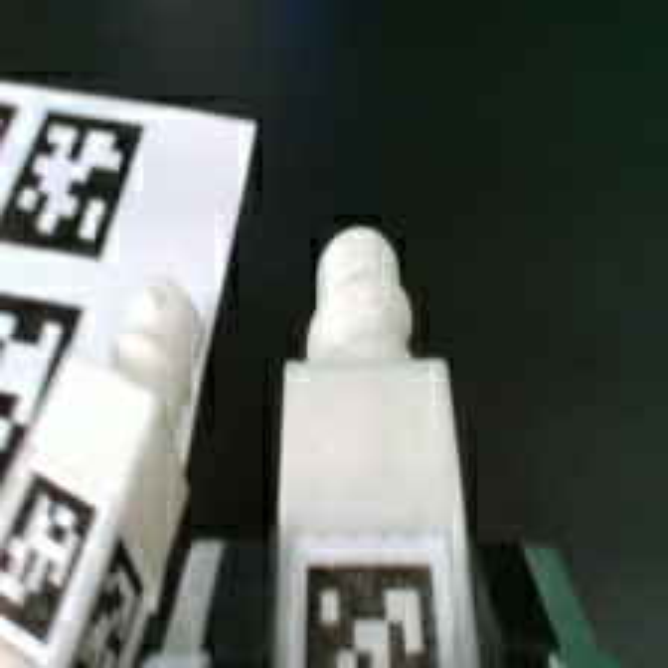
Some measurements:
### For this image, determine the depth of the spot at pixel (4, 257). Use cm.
18.5 cm.

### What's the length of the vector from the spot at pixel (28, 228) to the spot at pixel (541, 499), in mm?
202 mm.

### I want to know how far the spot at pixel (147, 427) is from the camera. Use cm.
12.5 cm.

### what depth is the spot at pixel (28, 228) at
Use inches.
7.5 in.

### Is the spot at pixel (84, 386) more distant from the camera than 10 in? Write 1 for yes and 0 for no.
0

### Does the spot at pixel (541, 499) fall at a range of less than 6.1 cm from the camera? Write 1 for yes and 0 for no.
0

